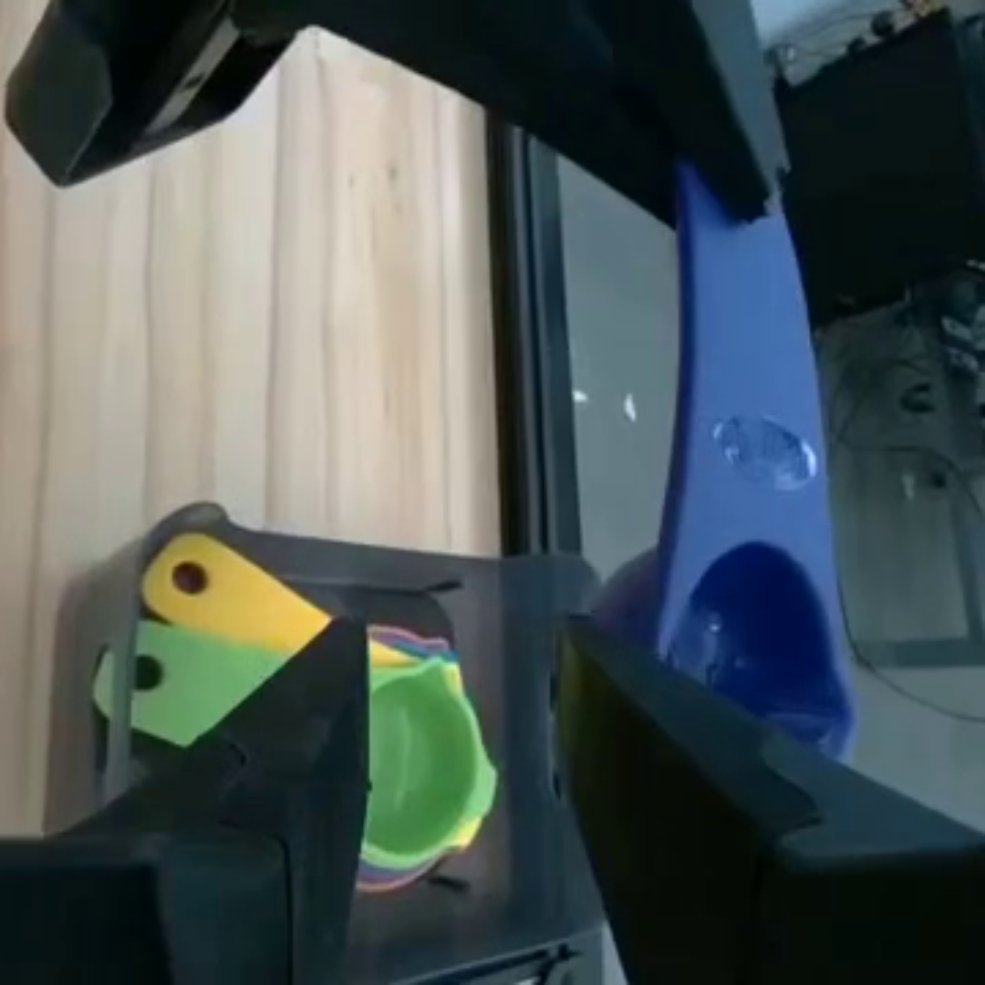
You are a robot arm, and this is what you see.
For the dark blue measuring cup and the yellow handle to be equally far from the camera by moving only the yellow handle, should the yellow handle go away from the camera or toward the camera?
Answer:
toward the camera
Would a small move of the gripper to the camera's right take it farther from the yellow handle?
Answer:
yes
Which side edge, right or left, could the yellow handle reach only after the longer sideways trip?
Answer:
right
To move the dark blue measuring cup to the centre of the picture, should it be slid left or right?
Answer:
left
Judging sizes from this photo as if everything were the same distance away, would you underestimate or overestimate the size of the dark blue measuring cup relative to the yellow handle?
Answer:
overestimate
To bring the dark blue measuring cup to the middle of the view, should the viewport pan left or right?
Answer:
right
